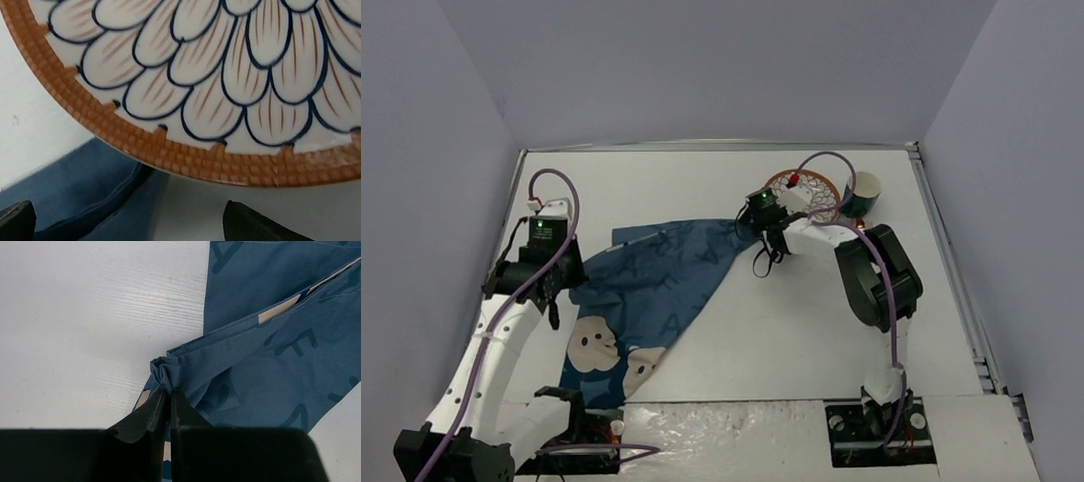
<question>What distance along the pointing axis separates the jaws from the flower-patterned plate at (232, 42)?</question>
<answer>~4.0 centimetres</answer>
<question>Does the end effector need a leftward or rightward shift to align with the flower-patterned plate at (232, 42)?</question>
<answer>Right</answer>
